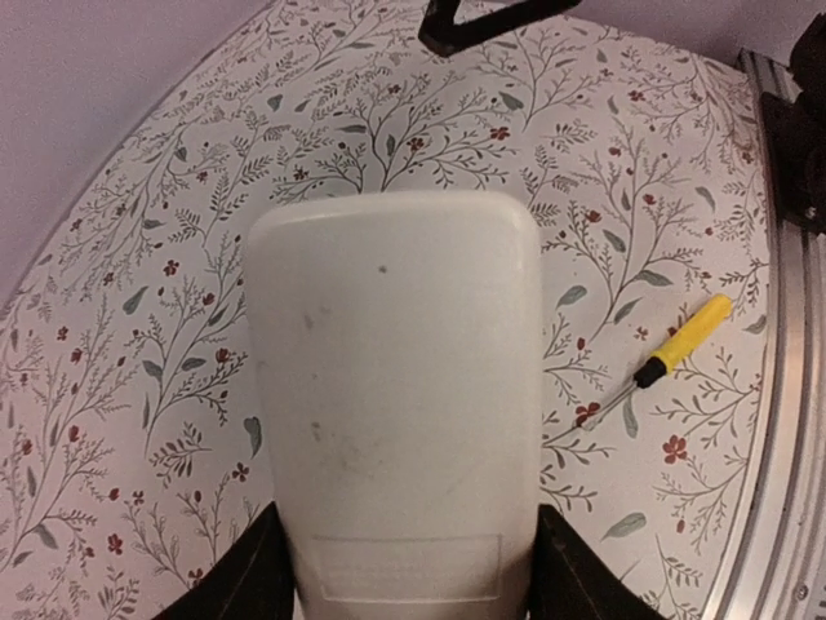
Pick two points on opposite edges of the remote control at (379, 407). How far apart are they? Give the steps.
Physical span ~ 5.0 cm
Endpoints: (262, 410), (543, 403)
Apparent span = sqrt((543 - 262)**2 + (410 - 403)**2) = 281 px
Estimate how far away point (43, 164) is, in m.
0.390
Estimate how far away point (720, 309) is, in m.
0.252
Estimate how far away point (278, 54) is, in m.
0.486
